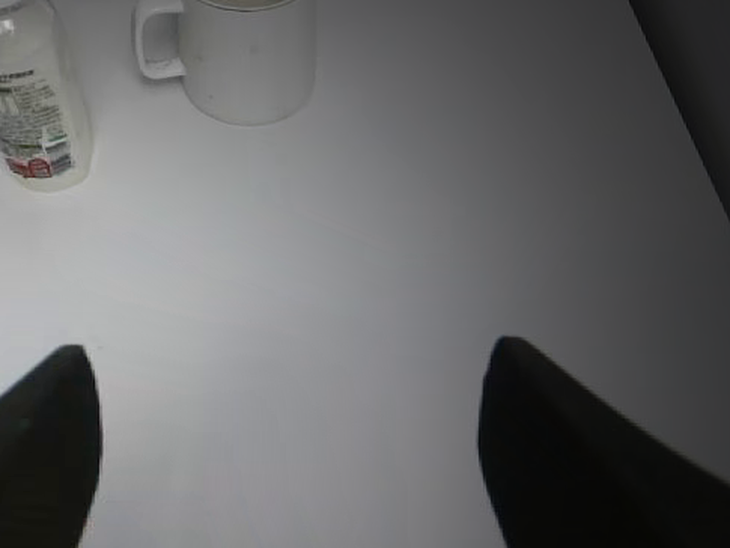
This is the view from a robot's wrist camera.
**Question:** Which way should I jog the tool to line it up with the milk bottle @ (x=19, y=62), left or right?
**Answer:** left

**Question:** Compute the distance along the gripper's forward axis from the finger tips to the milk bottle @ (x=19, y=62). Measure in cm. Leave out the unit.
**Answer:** 27.5

